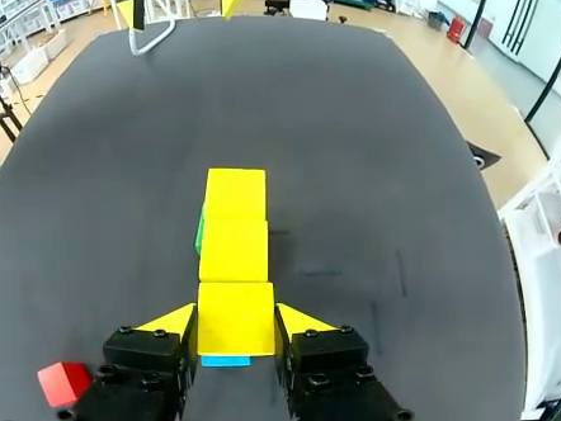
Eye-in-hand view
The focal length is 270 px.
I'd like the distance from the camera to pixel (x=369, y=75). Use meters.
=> about 0.367 meters
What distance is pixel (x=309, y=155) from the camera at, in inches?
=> about 10.4 inches
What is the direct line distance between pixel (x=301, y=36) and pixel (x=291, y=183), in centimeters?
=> about 34.8 centimeters
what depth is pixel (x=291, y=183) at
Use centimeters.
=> about 24.5 centimeters
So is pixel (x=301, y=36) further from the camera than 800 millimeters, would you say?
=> no
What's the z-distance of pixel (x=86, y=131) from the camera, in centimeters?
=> about 26.1 centimeters
